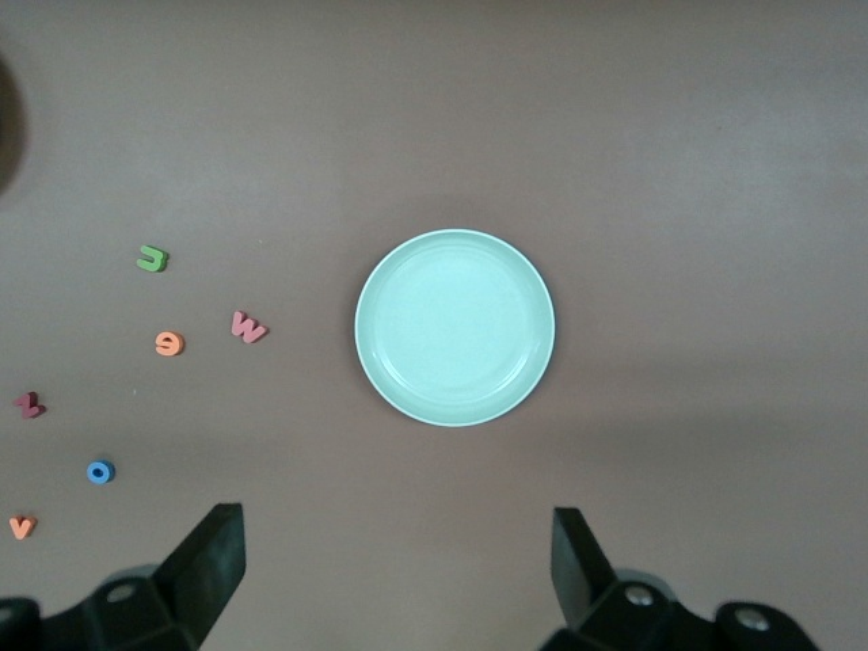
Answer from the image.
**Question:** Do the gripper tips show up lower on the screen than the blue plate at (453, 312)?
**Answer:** Yes

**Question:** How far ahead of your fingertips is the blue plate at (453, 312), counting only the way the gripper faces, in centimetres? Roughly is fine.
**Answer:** 38 centimeters

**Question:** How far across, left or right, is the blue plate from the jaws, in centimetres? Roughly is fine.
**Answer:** Right: 3 centimeters

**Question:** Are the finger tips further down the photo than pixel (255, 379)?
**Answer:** Yes

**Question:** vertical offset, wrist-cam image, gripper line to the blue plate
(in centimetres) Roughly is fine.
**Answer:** Up: 3 centimeters

